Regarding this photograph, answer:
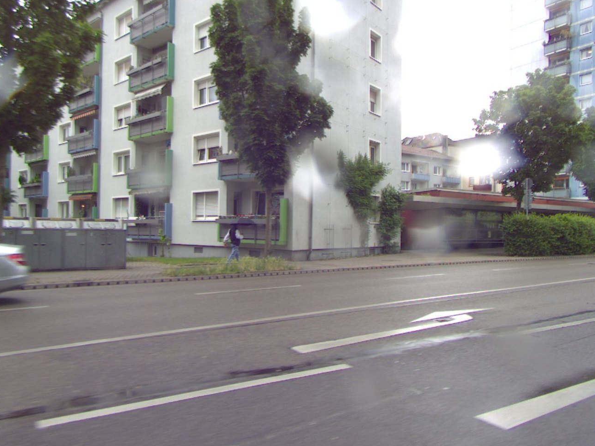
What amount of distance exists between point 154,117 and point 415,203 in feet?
54.4

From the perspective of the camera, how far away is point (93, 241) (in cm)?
1400

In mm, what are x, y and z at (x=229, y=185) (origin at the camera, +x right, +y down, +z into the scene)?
(-3247, -1691, 21377)

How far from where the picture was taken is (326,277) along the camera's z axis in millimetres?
12445

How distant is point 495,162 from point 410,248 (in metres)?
8.33

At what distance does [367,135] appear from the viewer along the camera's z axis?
24016mm

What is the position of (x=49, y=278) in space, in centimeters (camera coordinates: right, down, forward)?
(-466, 101, 805)

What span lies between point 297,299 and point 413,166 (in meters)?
70.0

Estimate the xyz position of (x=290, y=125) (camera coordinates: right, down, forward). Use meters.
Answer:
(-0.27, -3.15, 15.30)

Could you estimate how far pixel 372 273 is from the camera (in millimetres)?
13675

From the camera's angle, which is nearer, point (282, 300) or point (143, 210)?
point (282, 300)

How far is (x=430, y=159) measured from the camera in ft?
249

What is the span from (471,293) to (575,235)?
23.3 metres

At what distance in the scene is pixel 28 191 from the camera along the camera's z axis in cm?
3439

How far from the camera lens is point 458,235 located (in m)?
30.9

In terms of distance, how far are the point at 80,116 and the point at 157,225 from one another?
13165 mm

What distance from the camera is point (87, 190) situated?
93.2 ft

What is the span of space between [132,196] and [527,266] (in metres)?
20.0

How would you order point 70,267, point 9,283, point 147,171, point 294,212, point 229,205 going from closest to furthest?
point 9,283 < point 70,267 < point 294,212 < point 229,205 < point 147,171

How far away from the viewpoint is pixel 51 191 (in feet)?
106

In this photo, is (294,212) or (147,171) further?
(147,171)

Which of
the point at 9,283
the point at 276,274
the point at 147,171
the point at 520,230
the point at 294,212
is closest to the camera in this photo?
the point at 9,283

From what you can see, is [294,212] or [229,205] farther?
[229,205]
